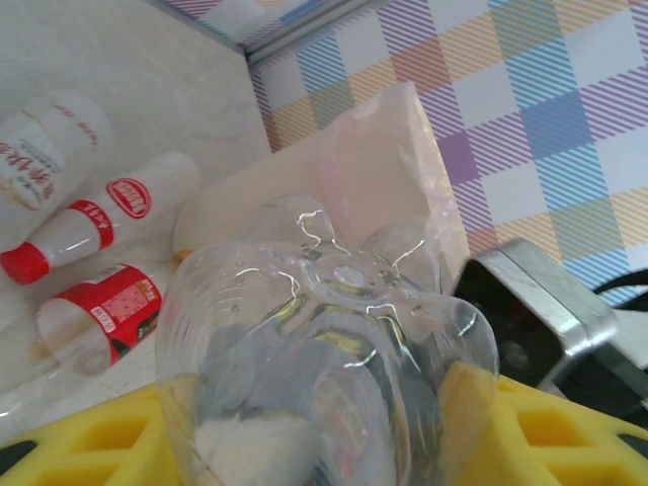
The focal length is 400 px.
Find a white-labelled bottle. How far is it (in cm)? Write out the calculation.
Location: (99, 220)
Opposite edges: (88, 196), (114, 242)
Size in the image = √((114 − 88)² + (242 − 196)²) = 53 px
Actual size ≈ 4.4 cm
Depth = focal length × actual size / size in the image = 400 × 4.4 / 53 = 33.2 cm
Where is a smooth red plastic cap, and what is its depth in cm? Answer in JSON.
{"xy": [23, 263], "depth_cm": 29.3}
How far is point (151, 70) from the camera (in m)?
0.513
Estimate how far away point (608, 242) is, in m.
0.638
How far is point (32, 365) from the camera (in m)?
0.304
